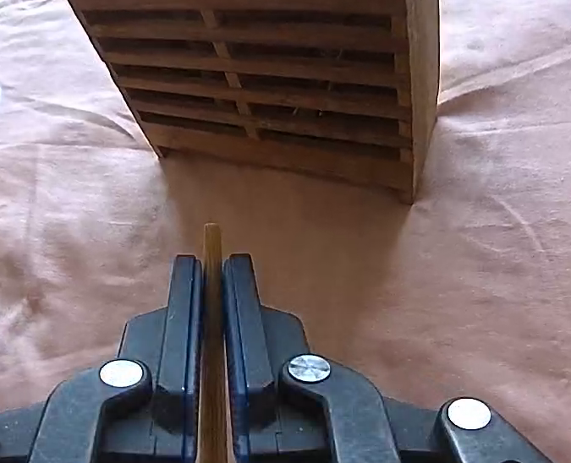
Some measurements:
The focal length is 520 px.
- Point (471, 128) is less than 10 cm from camera, true? (Y/N)
= N
- How long would a straight line from point (508, 308) to point (557, 380) be? (in centimeters)
= 3.3
- What distance is point (557, 380) from the camera at? (in centimeters)
= 15.5
- Report the depth value at point (366, 342). (in centimeters)
= 18.0
